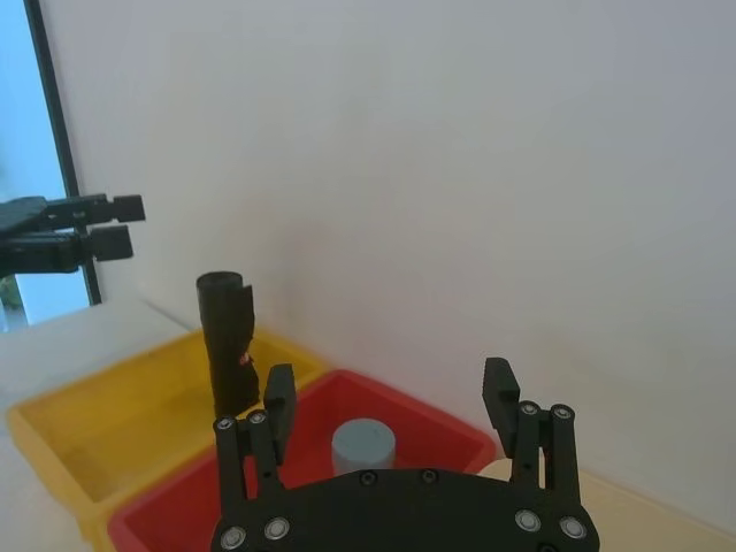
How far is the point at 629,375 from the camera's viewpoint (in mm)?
264

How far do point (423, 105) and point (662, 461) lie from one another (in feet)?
0.87

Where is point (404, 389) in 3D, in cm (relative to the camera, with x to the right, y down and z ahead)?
(3.6, 10.3, 41.4)

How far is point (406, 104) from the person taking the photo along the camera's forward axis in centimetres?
30.6

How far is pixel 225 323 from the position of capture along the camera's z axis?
0.41 m

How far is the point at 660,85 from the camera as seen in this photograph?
20.6 cm

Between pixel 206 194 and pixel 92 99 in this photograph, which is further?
pixel 92 99

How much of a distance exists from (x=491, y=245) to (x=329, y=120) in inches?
6.56

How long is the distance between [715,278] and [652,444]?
0.367ft

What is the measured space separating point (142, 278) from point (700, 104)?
764 mm

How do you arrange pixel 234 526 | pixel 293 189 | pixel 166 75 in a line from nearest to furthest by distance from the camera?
pixel 234 526
pixel 293 189
pixel 166 75

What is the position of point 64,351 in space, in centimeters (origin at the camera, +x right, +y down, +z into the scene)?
(-40.1, 10.0, 60.0)

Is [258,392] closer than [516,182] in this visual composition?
No

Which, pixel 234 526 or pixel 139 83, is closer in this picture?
pixel 234 526

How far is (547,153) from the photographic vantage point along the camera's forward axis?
0.830ft

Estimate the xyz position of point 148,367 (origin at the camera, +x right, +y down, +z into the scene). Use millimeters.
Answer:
(-231, 98, 483)

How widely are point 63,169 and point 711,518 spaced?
36.89 inches

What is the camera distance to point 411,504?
0.337ft

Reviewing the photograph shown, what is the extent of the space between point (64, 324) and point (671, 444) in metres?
0.73

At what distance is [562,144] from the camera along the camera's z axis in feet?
0.81

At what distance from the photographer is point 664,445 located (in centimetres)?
26.4

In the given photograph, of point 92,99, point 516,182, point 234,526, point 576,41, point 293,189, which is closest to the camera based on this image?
point 234,526

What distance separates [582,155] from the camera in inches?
9.45
